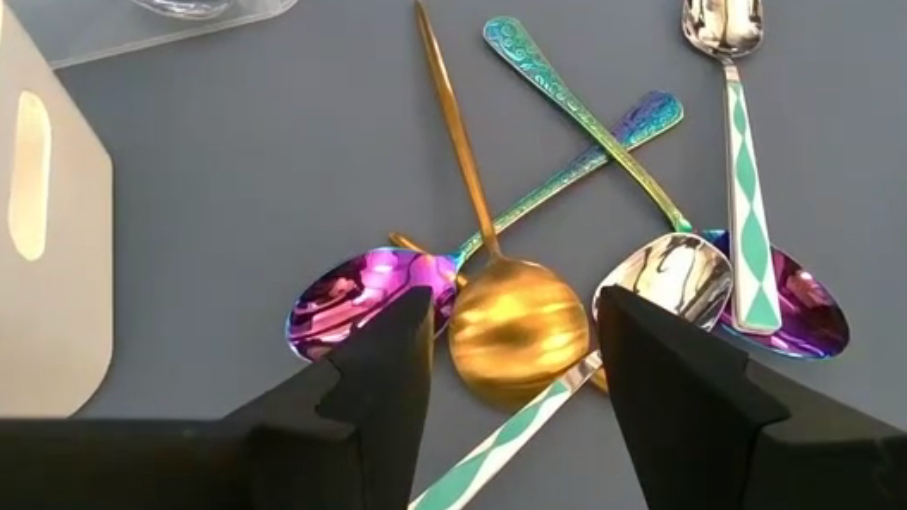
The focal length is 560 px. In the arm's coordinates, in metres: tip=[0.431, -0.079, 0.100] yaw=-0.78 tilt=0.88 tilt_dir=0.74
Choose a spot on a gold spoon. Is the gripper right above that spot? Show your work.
Gold spoon: at (517, 331)
Going straight down, the gripper lands at: (473, 410)
Gap right in the picture ≈ 0.015 m
Gap up in the picture ≈ 0.023 m
Picture right, in the arm's axes = (cos(yaw), sin(yaw)) = (cos(-0.78), sin(-0.78)) = (0.711, -0.703)
Picture up, in the arm's axes = (-sin(yaw), cos(yaw)) = (0.703, 0.711)
Move = gap right * picture right + gap up * picture up = 0.015 * (0.711, -0.703) + 0.023 * (0.703, 0.711) = (0.027, 0.006) m
Goal = tip + move = (0.431, -0.079) + (0.027, 0.006) = (0.458, -0.073) m
Length of the move = sqrt(0.027^2 + 0.006^2) = 0.028 m
Lined up (within 0.02 m)? 0.028 >= 0.02, so no
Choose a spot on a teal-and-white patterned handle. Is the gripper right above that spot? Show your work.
Teal-and-white patterned handle: at (758, 317)
Going straight down, the gripper lands at: (473, 410)
Gap right in the picture ≈ 0.103 m
Gap up in the picture ≈ 0.028 m
Picture right, in the arm's axes = (cos(yaw), sin(yaw)) = (cos(-0.78), sin(-0.78)) = (0.711, -0.703)
Picture up, in the arm's axes = (-sin(yaw), cos(yaw)) = (0.703, 0.711)
Move = gap right * picture right + gap up * picture up = 0.103 * (0.711, -0.703) + 0.028 * (0.703, 0.711) = (0.093, -0.053) m
Goal = tip + move = (0.431, -0.079) + (0.093, -0.053) = (0.524, -0.132) m
Length of the move = sqrt(0.093^2 + (-0.053)^2) = 0.107 m
Lined up (within 0.02 m)? 0.107 >= 0.02, so no
